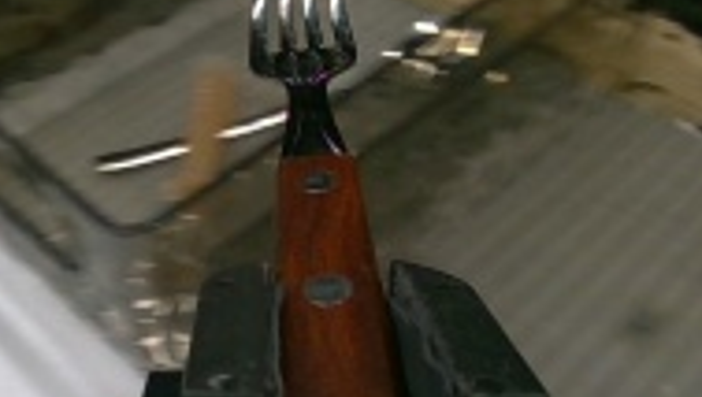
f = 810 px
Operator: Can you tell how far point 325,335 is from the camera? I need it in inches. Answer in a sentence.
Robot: From where the picture was taken, point 325,335 is about 3.7 in away.
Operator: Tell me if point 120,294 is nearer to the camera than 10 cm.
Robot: no
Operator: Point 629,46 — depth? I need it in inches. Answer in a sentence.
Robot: The distance from the camera to point 629,46 is 14.6 in.
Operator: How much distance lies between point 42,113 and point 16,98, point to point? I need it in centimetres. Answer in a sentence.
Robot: The real-world distance between point 42,113 and point 16,98 is approximately 1.3 cm.
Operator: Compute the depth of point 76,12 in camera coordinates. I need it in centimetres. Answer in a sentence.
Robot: From where the picture was taken, point 76,12 is about 36.4 cm away.
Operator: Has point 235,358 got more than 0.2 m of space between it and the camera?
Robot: no
